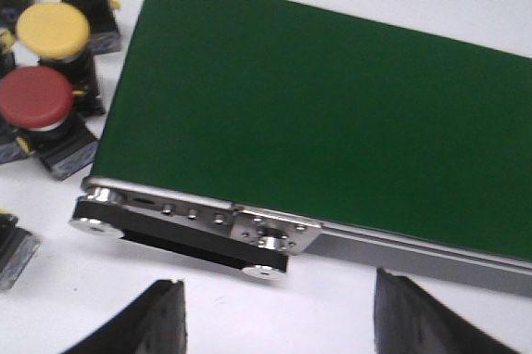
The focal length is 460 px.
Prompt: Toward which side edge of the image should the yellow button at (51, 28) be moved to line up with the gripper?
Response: right

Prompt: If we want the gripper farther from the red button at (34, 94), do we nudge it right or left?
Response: right

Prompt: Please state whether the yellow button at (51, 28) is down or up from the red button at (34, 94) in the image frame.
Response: up

